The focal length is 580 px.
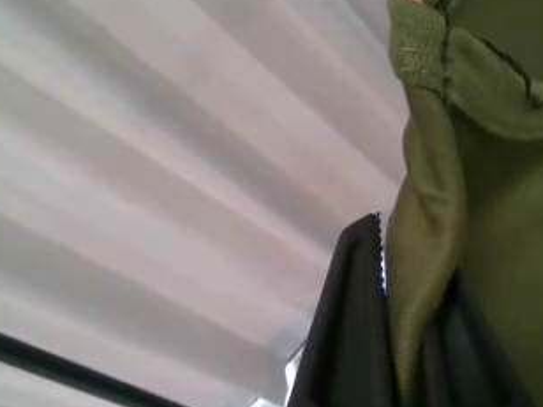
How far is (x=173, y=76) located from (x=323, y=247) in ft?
1.76

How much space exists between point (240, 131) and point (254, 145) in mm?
45

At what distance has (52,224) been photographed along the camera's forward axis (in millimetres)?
1167

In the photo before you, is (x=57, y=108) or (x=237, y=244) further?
(x=237, y=244)

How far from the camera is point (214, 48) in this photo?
116.2 centimetres

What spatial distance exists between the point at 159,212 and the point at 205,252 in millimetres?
148

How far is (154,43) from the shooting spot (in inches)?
44.24

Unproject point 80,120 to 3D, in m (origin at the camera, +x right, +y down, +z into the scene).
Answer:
(-0.347, -0.151, 1.119)

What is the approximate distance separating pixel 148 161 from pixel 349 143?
1.485ft

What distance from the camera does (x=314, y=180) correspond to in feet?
4.46

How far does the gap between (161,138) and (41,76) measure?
0.24m

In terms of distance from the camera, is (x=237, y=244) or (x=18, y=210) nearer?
(x=18, y=210)

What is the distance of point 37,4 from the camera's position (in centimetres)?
101.7

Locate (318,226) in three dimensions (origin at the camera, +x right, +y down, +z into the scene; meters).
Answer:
(0.117, 0.056, 1.391)

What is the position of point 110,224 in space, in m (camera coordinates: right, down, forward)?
(-0.323, 0.045, 1.214)

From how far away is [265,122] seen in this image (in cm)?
125.8

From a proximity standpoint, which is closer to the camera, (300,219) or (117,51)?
(117,51)

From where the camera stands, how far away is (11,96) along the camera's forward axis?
1.06m

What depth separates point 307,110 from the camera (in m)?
1.27

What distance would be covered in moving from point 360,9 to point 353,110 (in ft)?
0.71

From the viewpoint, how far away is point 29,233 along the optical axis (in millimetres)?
1160
